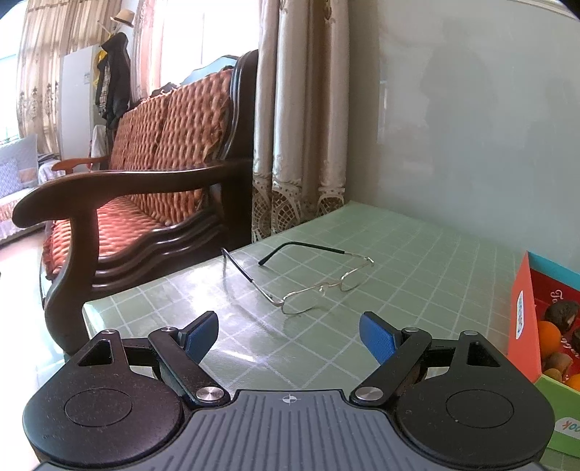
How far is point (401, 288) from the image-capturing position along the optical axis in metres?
0.278

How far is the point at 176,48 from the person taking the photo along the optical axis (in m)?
1.143

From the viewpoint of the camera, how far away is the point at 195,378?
6.6cm

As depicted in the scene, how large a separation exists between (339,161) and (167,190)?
372 mm

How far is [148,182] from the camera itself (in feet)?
1.558

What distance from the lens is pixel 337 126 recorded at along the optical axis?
527mm

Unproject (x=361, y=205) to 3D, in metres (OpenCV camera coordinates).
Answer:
(0.154, -0.093, 0.552)

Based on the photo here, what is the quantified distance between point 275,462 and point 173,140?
3.228 feet

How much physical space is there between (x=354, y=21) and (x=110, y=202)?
1285 mm

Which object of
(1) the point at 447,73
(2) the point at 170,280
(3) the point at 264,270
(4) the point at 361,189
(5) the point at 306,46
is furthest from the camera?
(4) the point at 361,189

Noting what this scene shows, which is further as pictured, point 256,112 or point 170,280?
point 256,112

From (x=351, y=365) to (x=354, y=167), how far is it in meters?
0.513

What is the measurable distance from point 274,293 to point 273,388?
11.2 centimetres

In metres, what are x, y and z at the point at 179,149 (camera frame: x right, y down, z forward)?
(-0.351, -0.326, 0.783)

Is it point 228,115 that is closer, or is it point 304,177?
point 304,177

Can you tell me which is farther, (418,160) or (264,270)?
(418,160)

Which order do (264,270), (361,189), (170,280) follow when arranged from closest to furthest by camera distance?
(170,280)
(264,270)
(361,189)

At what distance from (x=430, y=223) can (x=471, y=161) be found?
0.507 ft

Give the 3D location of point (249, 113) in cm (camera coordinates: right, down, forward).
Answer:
(-9.9, -34.9, 62.7)

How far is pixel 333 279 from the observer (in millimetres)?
292

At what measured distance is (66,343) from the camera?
17.36 inches

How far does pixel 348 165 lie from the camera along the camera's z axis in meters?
0.612

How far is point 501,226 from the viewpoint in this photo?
0.402 m
